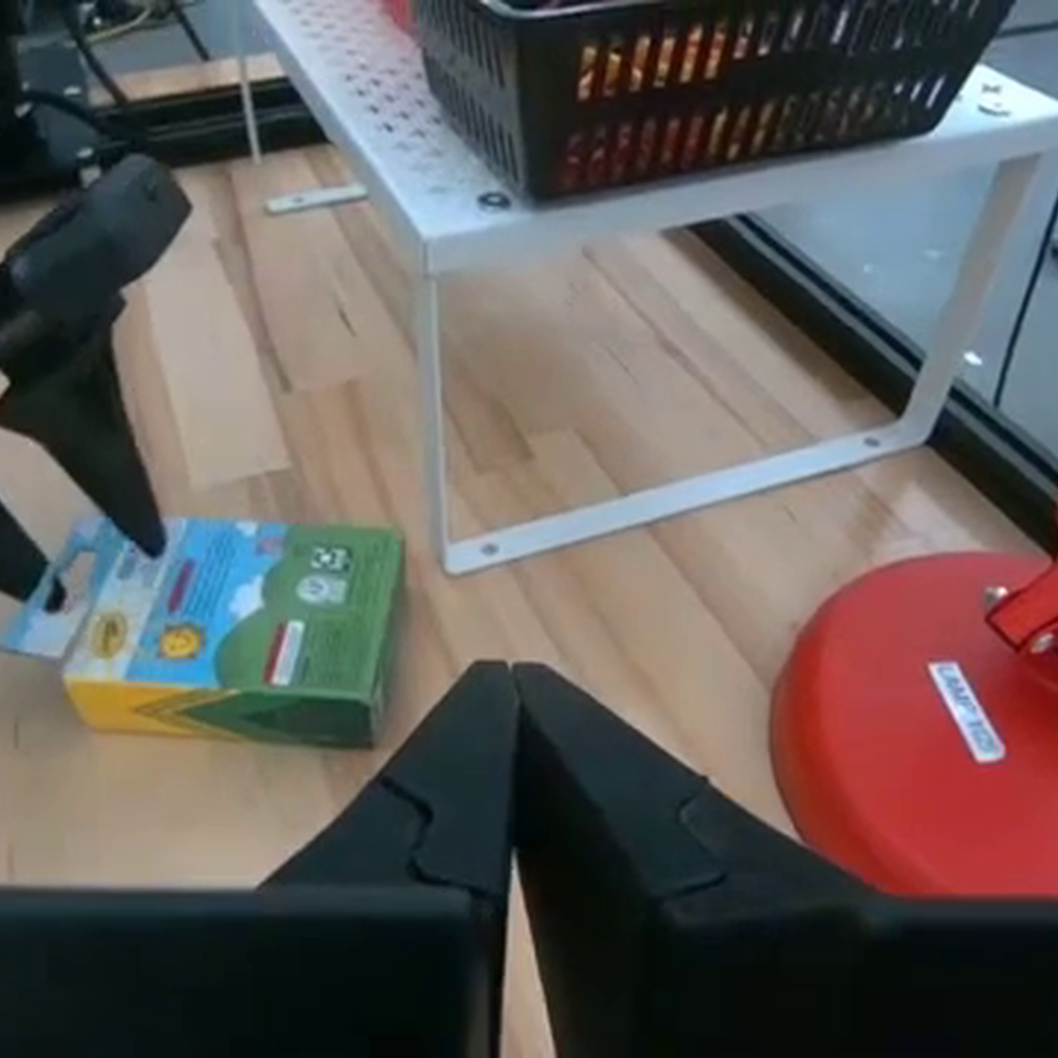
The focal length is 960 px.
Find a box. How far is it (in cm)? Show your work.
Location: (230, 630)
Opposite edges: (14, 614), (392, 639)
Size in the image = √((392 − 14)² + (639 − 614)²) = 379 px
Physical size ≈ 12.2 cm
Depth = focal length × physical size / size in the image = 960 × 12.2 / 379 = 30.9 cm
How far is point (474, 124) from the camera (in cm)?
27.4
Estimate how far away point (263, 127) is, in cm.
60.6
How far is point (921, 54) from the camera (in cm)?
24.9
